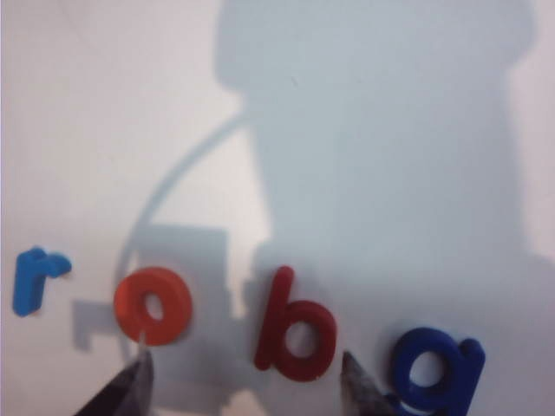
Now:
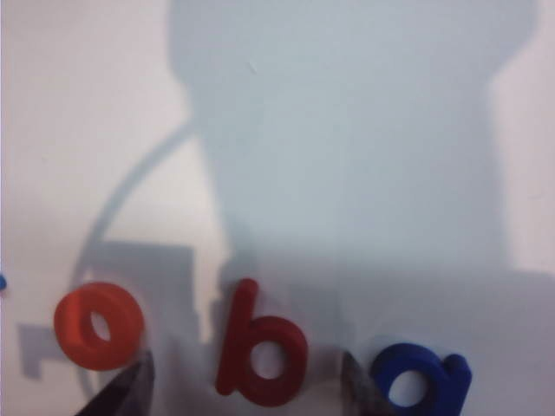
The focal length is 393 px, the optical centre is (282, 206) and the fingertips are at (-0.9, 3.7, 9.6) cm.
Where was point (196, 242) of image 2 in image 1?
[243, 230]
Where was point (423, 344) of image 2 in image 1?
[441, 329]
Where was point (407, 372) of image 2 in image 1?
[426, 352]
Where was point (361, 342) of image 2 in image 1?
[385, 325]
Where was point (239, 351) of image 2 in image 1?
[276, 330]
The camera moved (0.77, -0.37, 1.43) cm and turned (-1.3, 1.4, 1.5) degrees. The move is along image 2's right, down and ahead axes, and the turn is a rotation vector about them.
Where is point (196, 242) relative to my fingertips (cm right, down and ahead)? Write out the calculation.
In image 1: (243, 230)
Lens distortion: small
Without the rotation = (243, 230) rotated by (1.3, -1.4, -1.5) degrees = (234, 222)
Parallax in x = 234 - 196 = 38 px
Pixels from centre = 234 - 282 = -48 px
Depth = (focal length · move right - pixels from centre · move ahead) / parallax = (393 · 0.77 - (-48) · 1.43) / 38 = (302.61 - (-68.64)) / 38 = 371.25 / 38 = 9.8 cm
Right of the camera = (x - centre x) · depth / focal length = (196 - 282) · 9.8 / 393 = -2.1 cm
Down from the camera = (y - centre y) · depth / focal length = (242 - 206) · 9.8 / 393 = 0.9 cm
Offset = (right, down, depth) - fingertips = (-2.1, 0.9, 9.8) - (-0.9, 3.7, 9.6) = (-1.2, -2.8, 0.2) cm
Between the fingers? no
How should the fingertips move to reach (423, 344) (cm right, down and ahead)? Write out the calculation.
In image 1: (441, 329)
Lens distortion: small
Without the rotation = (441, 329) rotated by (1.3, -1.4, -1.5) degrees = (432, 314)
Parallax in y = 314 - 344 = -30 px
Pixels from centre = 314 - 206 = 108 px
Depth = (focal length · move down - pixels from centre · move ahead) / parallax = (393 · (-0.37) - 108 · 1.43) / (-30) = (-145.41 - 154.44) / (-30) = -299.85 / (-30) = 10.0 cm
Right of the camera = (x - centre x) · depth / focal length = (423 - 282) · 10.0 / 393 = 3.6 cm
Down from the camera = (y - centre y) · depth / focal length = (344 - 206) · 10.0 / 393 = 3.5 cm
Offset = (right, down, depth) - fingertips = (3.6, 3.5, 10.0) - (-0.9, 3.7, 9.6) = (4.5, -0.2, 0.4) cm
Between the fingers? maybe
